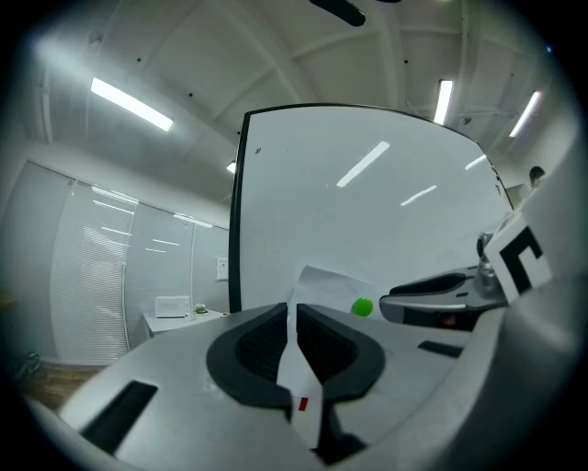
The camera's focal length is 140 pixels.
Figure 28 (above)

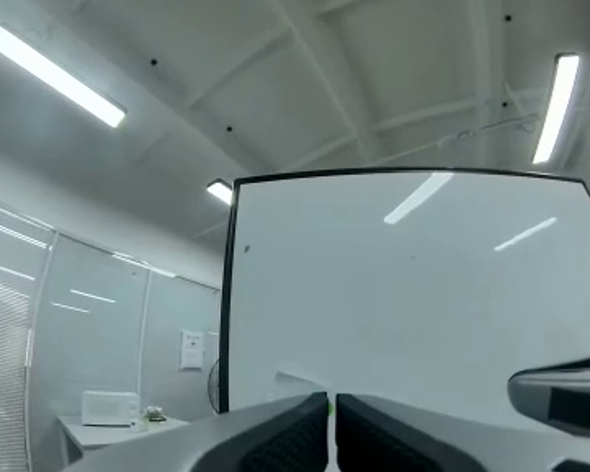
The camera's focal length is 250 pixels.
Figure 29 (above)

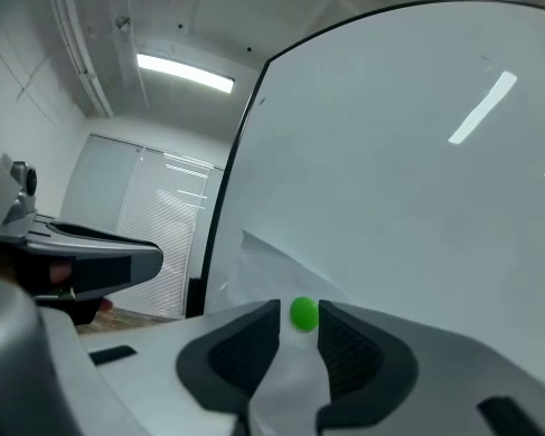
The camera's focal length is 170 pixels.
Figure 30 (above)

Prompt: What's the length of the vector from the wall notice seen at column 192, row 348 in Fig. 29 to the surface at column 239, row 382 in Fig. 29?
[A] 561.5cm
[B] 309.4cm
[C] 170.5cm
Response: [B]

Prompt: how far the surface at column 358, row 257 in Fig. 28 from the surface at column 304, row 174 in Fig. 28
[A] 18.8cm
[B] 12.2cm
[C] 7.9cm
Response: [A]

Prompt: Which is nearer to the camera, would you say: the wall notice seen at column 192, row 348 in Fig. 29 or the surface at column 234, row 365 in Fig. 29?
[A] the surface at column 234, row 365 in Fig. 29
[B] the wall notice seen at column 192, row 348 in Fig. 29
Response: [A]

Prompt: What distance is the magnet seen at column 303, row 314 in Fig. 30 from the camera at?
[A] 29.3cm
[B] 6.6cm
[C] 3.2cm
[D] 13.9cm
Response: [D]

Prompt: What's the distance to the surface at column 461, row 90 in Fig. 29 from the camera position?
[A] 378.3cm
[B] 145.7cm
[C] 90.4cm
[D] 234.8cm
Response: [D]

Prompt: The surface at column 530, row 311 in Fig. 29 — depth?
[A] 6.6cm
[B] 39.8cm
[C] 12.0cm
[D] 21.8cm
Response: [B]

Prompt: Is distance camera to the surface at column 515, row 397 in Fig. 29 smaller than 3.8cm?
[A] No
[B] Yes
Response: [A]

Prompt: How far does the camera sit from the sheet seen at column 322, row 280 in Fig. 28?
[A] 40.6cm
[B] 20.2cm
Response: [B]

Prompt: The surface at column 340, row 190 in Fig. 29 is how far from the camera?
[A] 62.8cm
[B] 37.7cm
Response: [A]

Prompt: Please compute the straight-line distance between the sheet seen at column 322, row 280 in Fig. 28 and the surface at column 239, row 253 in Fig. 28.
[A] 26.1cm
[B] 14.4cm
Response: [B]

